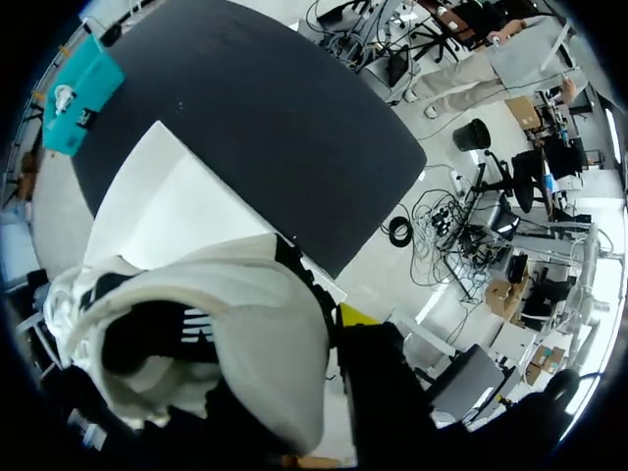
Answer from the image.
### How far is it from pixel (437, 318) over to the white shoebox @ (176, 206)? (in cm)
189.6 cm

### How far is it from pixel (443, 376) over to pixel (355, 227)? (in cm)
87.4 cm

### How far is it from pixel (430, 127) over to pixel (410, 109)? (in cm)
21.5 cm

### How far is it from pixel (339, 213) over to pixel (365, 209)? (in cm)
5.9 cm

### Would you say pixel (365, 209) is behind pixel (437, 318), depth-wise, from the camera's view? (Y/N)
N

### please estimate depth for the white shoebox @ (176, 206)
(in cm)
33.5 cm

